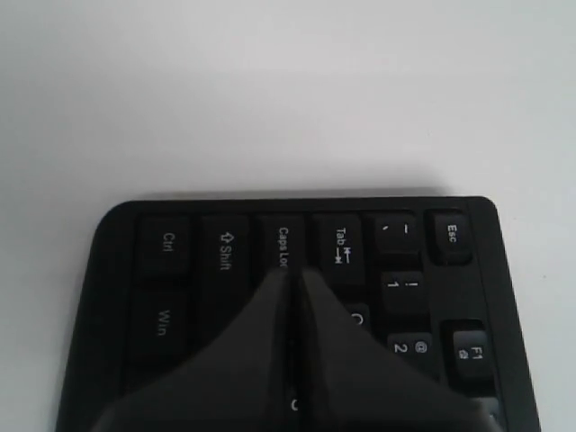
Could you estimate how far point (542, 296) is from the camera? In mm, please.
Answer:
170
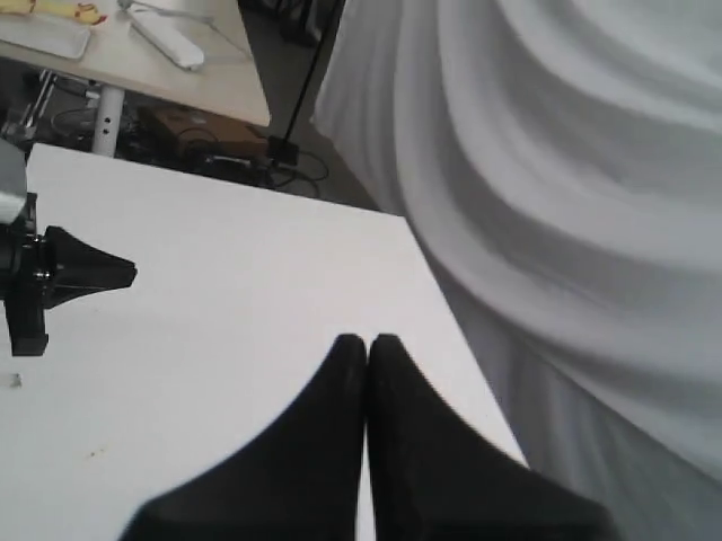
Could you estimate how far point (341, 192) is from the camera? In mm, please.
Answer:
2624
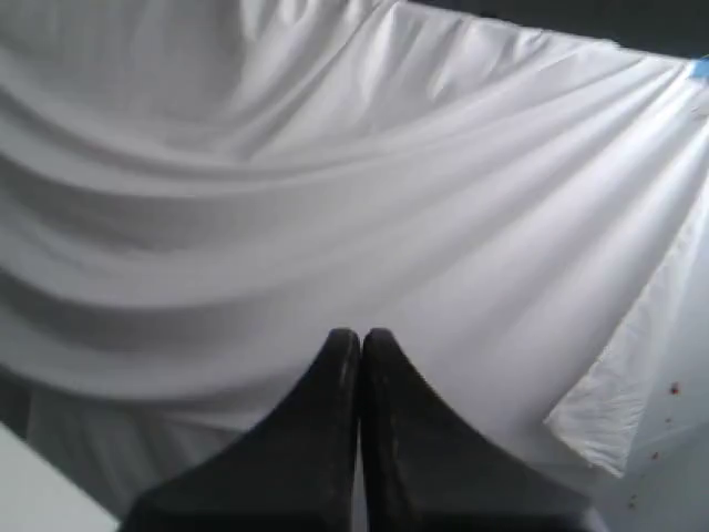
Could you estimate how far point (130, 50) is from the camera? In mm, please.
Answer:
1295
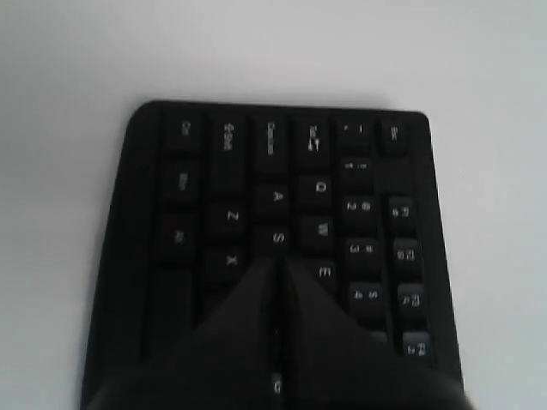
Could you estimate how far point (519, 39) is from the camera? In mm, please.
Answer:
247
